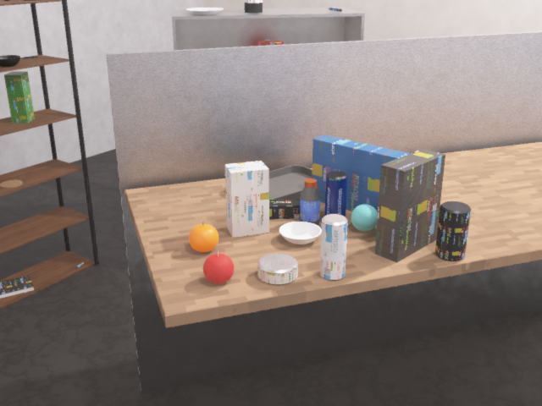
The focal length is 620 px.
Please report the distance between the lens and the can at column 333, row 247. roughly 1.27 meters
need distance the point at column 434, row 49 to the bowl at column 300, row 232 roughly 0.87 meters
Distance between the can at column 333, row 247 and the box at column 409, row 204 please roughly 0.21 meters
